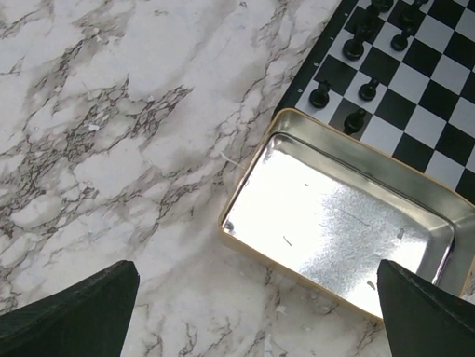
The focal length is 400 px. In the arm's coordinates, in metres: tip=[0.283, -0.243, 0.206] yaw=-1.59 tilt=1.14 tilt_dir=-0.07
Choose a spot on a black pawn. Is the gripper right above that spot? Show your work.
Black pawn: at (366, 94)
Where the gripper would land: (238, 301)
Error right in the picture ≈ 0.110 m
Error up in the picture ≈ 0.179 m
Picture right, in the arm's axes = (cos(yaw), sin(yaw)) = (cos(-1.59), sin(-1.59)) = (-0.019, -1.000)
Picture up, in the arm's axes = (-sin(yaw), cos(yaw)) = (1.000, -0.019)
Move = error right × picture right + error up × picture up = 0.110 × (-0.019, -1.000) + 0.179 × (1.000, -0.019) = (0.177, -0.113) m
New position = tip + move = (0.283, -0.243) + (0.177, -0.113) = (0.460, -0.356) m
Length of the move = √(0.177² + (-0.113)²) = 0.210 m
Lined up (within 0.02 m)? 0.210 ≥ 0.02, so no
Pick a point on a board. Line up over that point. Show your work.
Board: at (465, 83)
Where the gripper would land: (238, 301)
Error right in the picture ≈ 0.211 m
Error up in the picture ≈ 0.202 m
Picture right, in the arm's axes = (cos(yaw), sin(yaw)) = (cos(-1.59), sin(-1.59)) = (-0.019, -1.000)
Picture up, in the arm's axes = (-sin(yaw), cos(yaw)) = (1.000, -0.019)
Move = error right × picture right + error up × picture up = 0.211 × (-0.019, -1.000) + 0.202 × (1.000, -0.019) = (0.198, -0.215) m
New position = tip + move = (0.283, -0.243) + (0.198, -0.215) = (0.481, -0.458) m
Length of the move = √(0.198² + (-0.215)²) = 0.292 m
Lined up already (within 0.02 m)? 0.292 ≥ 0.02, so no
